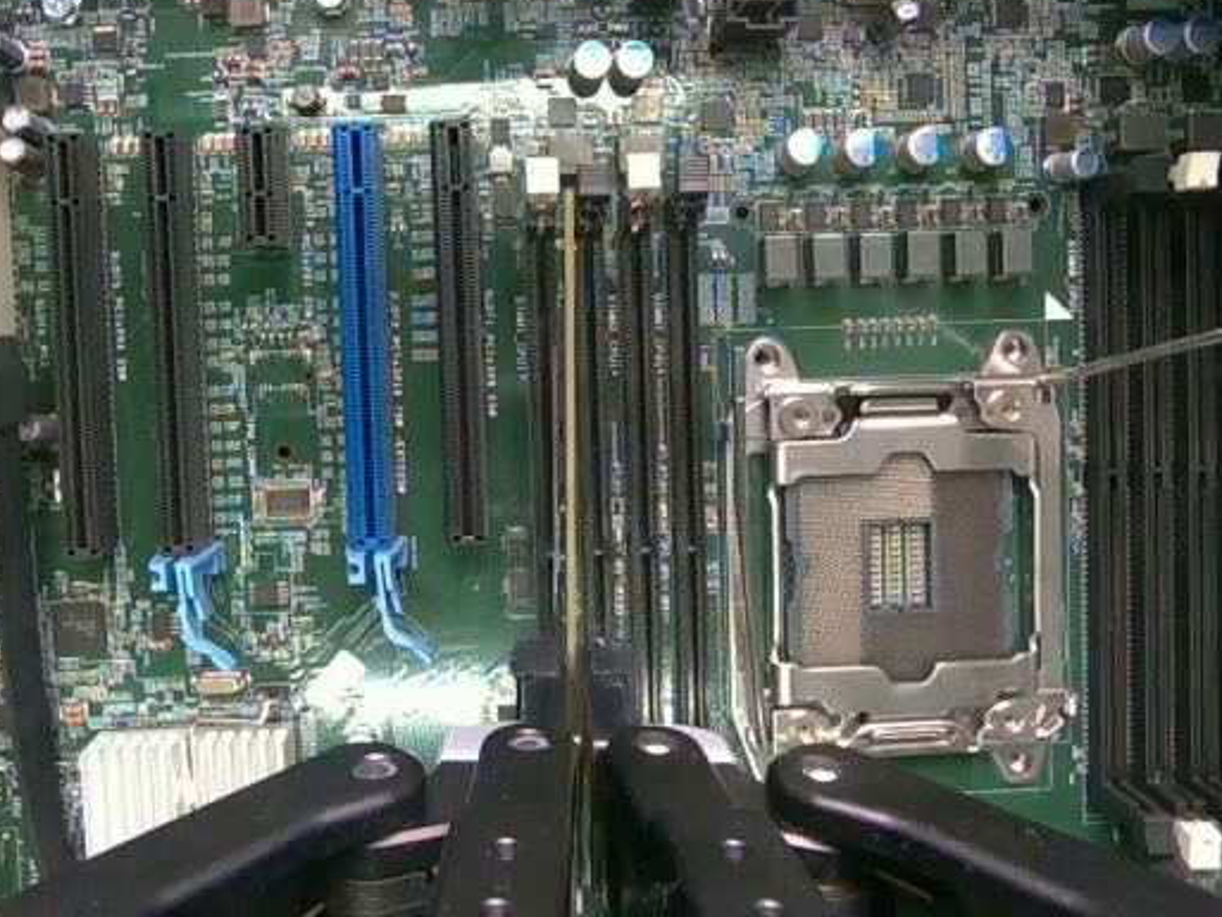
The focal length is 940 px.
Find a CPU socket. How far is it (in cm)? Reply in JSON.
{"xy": [899, 560], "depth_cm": 20.8}
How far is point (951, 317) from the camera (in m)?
0.209
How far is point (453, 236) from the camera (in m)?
0.201
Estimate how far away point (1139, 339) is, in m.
0.207
